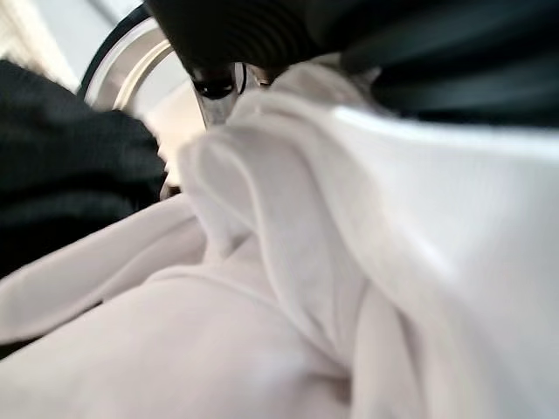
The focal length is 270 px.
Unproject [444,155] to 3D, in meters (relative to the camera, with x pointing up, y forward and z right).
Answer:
(0.015, 0.061, 0.035)

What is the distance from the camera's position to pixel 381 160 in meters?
0.07

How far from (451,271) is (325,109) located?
0.167 feet

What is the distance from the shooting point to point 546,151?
0.05m

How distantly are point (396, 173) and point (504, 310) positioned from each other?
0.04m

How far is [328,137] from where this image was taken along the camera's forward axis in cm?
7.5

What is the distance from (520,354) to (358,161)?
59 millimetres

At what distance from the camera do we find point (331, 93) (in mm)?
73

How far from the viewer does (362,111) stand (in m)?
0.07

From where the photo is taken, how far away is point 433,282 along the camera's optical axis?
67 mm

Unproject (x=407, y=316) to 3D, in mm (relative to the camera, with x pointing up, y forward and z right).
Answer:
(-25, 74, 33)

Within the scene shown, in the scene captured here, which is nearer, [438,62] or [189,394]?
[438,62]

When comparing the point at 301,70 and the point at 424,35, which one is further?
the point at 301,70

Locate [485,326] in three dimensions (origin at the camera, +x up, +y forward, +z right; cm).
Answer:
(-2.4, 6.4, 4.7)

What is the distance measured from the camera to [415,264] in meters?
0.07

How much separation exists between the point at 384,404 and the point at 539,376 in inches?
1.44

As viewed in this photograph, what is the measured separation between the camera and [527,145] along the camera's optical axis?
0.180ft

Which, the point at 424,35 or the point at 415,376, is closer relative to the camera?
the point at 424,35

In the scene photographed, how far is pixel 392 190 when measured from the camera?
0.07 m

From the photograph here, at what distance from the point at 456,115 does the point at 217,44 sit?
0.212ft
